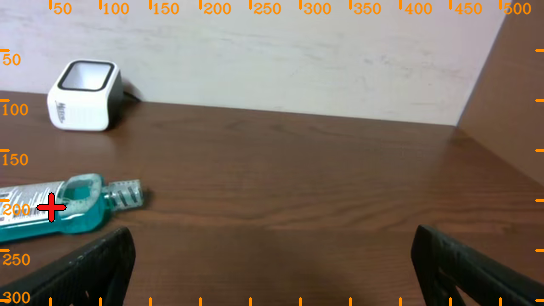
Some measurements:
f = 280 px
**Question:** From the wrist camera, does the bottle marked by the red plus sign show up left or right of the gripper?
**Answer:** Left

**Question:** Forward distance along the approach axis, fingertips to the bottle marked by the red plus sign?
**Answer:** 14.1cm

